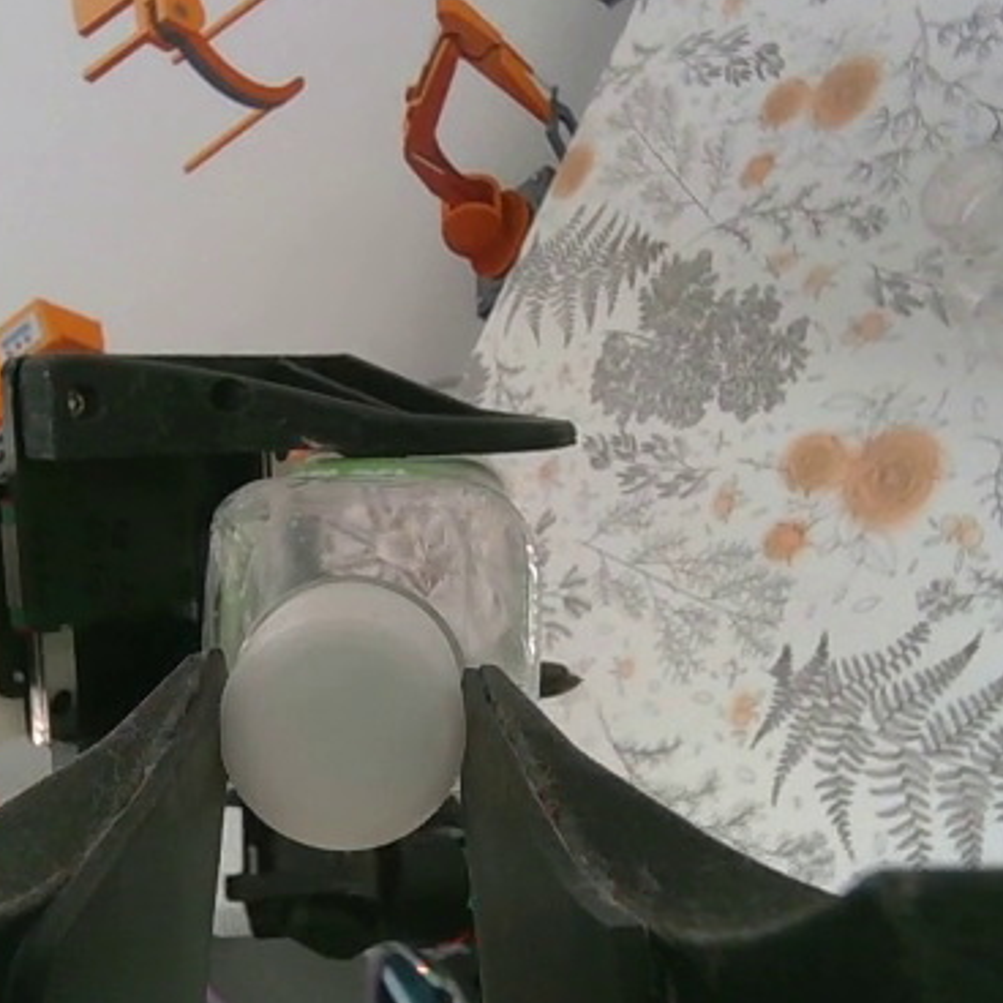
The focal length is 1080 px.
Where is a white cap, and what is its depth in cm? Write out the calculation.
Location: (342, 734)
Edge pixels: (343, 581), (343, 849)
Span in the image = 849 - 581 = 268 px
Real span: about 3.4 cm
Depth = focal length * real span / span in the image = 1080 * 3.4 / 268 = 13.7 cm
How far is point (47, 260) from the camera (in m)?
0.713
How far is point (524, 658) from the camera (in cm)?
19.3
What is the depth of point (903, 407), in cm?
46.7
